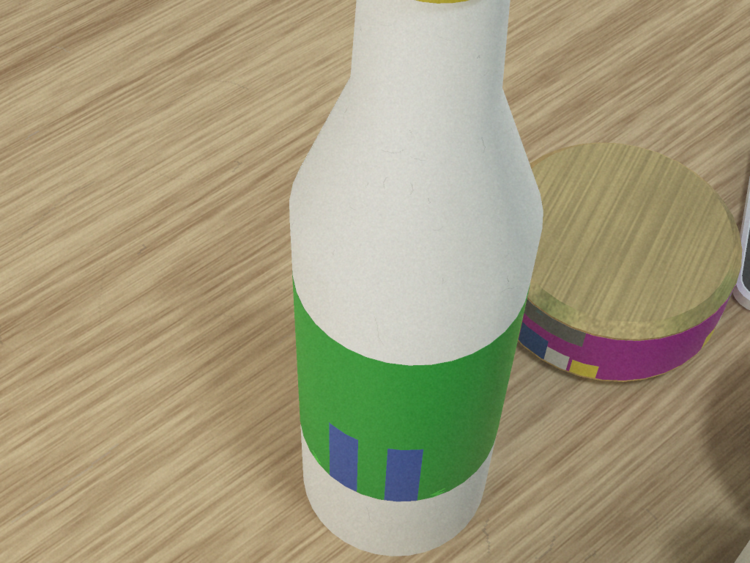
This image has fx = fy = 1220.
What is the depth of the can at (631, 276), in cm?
44.1
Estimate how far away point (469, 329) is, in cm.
28.2
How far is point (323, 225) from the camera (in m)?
0.270
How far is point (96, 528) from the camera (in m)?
0.386
